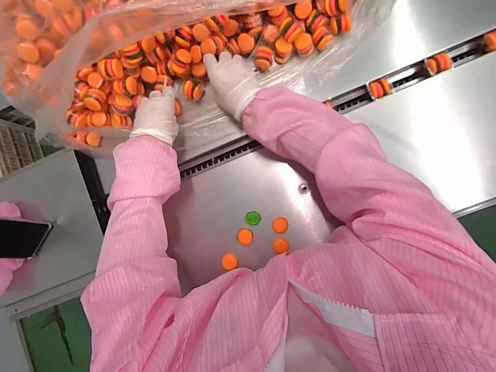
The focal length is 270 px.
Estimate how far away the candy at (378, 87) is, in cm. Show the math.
Endpoints: (369, 92), (390, 84)
Physical span ≈ 4.1 cm
Span in the image = √((390 − 369)² + (92 − 84)²) = 22 px
Distance = focal length × physical span / span in the image = 270 × 4.1 / 22 = 50.3 cm
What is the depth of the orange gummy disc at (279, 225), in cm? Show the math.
Endpoints: (280, 216), (280, 234)
Physical span ≈ 3.2 cm
Span in the image = 234 − 216 = 18 px
Distance = focal length × physical span / span in the image = 270 × 3.2 / 18 = 48.0 cm
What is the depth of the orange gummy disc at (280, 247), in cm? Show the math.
Endpoints: (272, 246), (289, 246)
Physical span ≈ 3.0 cm
Span in the image = 289 − 272 = 17 px
Distance = focal length × physical span / span in the image = 270 × 3.0 / 17 = 47.6 cm
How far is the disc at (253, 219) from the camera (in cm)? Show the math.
Endpoints: (244, 218), (261, 218)
Physical span ≈ 3.1 cm
Span in the image = 261 − 244 = 17 px
Distance = focal length × physical span / span in the image = 270 × 3.1 / 17 = 49.2 cm
